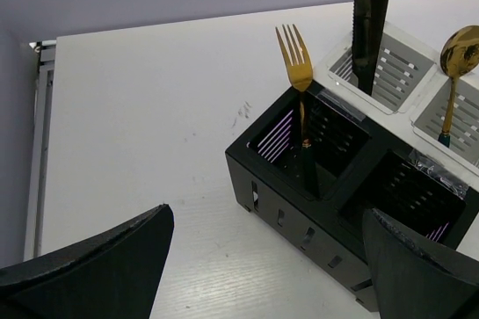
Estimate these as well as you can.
Prompt: What's the sideways correction so the jaws line up with the gold spoon at (463, 52)? Roughly is fine. Reply in plain English.
Response: 0.16 metres to the right, approximately.

Prompt: Is the black slatted square caddy at (366, 170) right of the gripper or left of it? Reply in plain English.
Response: From what I can see, right.

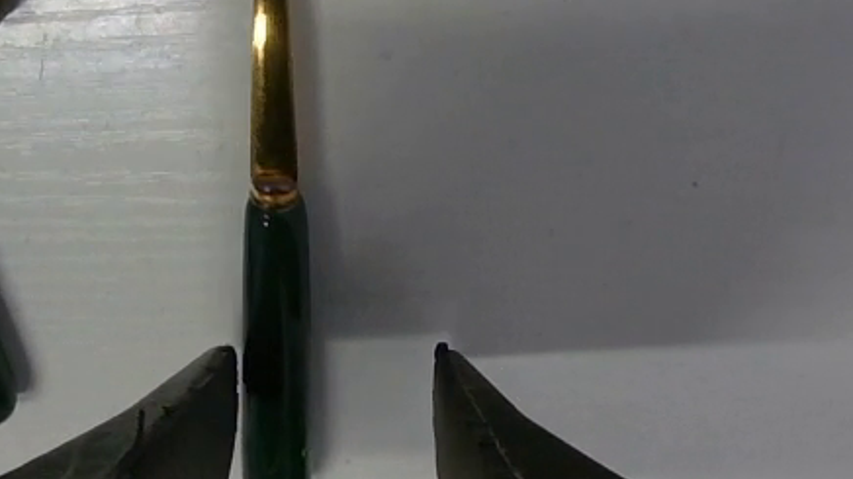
Prompt: What's the sideways correction so the jaws line up with the spoon at (276, 235)? Roughly is fine. Reply in plain English.
Response: 0.01 metres to the left, approximately.

